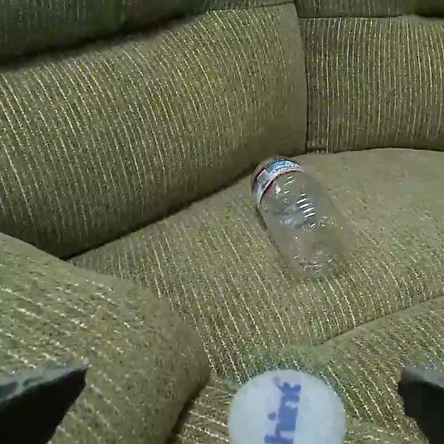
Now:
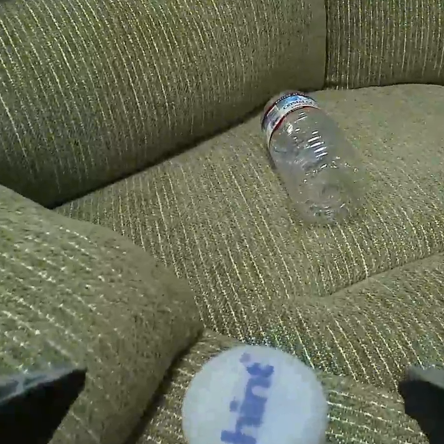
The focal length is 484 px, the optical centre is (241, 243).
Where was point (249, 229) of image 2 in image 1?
[244, 284]
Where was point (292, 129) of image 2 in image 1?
[280, 191]
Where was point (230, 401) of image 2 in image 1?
[268, 412]
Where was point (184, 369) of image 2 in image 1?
[195, 410]
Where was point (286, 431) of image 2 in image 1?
[315, 435]
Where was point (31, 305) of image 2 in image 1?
[66, 348]
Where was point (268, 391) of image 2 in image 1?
[298, 404]
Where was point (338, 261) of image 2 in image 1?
[328, 312]
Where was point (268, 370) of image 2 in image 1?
[296, 388]
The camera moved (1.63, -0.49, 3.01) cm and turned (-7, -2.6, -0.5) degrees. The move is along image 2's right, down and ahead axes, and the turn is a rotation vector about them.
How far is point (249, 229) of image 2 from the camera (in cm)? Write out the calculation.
In image 1: (244, 284)
Lens distortion: small
Without the rotation = (244, 284) rotated by (7, 2.6, 0.5) degrees = (266, 225)
Parallax in x = 266 - 249 = 17 px
Pixels from centre = 266 - 241 = 25 px
Depth = (focal length · move right - pixels from centre · move ahead) / parallax = (484 · 1.63 - 25 · 3.01) / 17 = (788.92 - 75.25) / 17 = 713.67 / 17 = 42.0 cm
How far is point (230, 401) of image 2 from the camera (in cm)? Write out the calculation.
In image 1: (268, 412)
Lens distortion: small
Without the rotation = (268, 412) rotated by (7, 2.6, 0.5) degrees = (288, 349)
Parallax in x = 288 - 230 = 58 px
Pixels from centre = 288 - 241 = 47 px
Depth = (focal length · move right - pixels from centre · move ahead) / parallax = (484 · 1.63 - 47 · 3.01) / 58 = (788.92 - 141.47) / 58 = 647.45 / 58 = 11.2 cm
